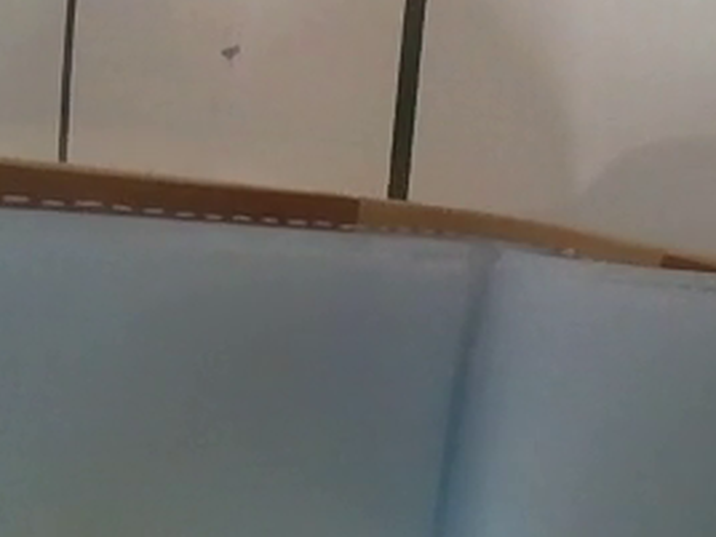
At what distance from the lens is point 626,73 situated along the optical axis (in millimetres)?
111

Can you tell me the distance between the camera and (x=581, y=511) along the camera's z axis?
9.2 centimetres

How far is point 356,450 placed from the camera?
0.10 metres

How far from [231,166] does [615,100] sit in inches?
2.90

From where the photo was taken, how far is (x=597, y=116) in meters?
0.11

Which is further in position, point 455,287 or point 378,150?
point 378,150

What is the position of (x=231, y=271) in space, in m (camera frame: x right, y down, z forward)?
(-0.010, 0.000, 0.086)

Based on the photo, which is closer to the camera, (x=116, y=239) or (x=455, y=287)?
(x=116, y=239)

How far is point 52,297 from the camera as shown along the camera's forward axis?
0.08m

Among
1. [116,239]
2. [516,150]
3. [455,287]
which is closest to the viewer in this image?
[116,239]

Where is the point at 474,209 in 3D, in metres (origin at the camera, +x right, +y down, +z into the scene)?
(0.014, -0.007, 0.128)

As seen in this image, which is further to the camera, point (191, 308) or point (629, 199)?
point (629, 199)

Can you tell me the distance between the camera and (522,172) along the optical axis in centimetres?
12.2

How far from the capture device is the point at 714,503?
0.278 ft

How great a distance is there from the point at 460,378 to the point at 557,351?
1.3 centimetres

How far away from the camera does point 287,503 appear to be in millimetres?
97

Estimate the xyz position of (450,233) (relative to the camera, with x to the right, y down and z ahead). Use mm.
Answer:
(12, -4, 131)

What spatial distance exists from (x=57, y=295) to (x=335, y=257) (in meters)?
0.03

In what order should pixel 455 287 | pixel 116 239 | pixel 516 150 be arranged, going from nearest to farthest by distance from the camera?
pixel 116 239 < pixel 455 287 < pixel 516 150

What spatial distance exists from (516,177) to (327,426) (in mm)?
41

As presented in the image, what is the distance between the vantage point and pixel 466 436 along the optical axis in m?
0.10

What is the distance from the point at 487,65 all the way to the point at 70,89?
0.11 meters
